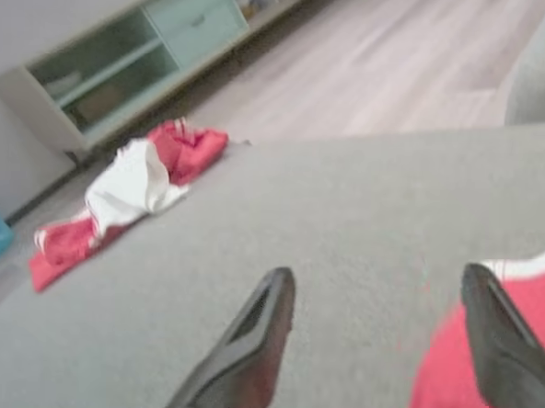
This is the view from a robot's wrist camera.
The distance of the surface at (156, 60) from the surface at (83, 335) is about 208.8 cm.
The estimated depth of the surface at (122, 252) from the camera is 46.7 cm.
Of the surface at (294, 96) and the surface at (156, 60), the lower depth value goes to the surface at (294, 96).
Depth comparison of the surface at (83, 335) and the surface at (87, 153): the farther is the surface at (87, 153).
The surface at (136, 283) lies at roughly 39.9 cm from the camera.
